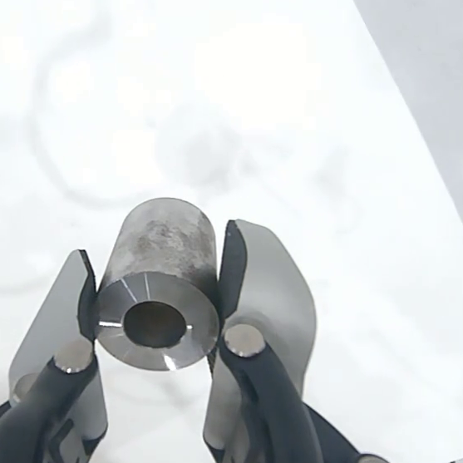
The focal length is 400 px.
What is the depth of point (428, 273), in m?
0.218
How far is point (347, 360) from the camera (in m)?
0.262
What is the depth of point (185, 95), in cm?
17.8
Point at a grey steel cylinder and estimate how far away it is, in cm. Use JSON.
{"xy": [159, 298], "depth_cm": 10.8}
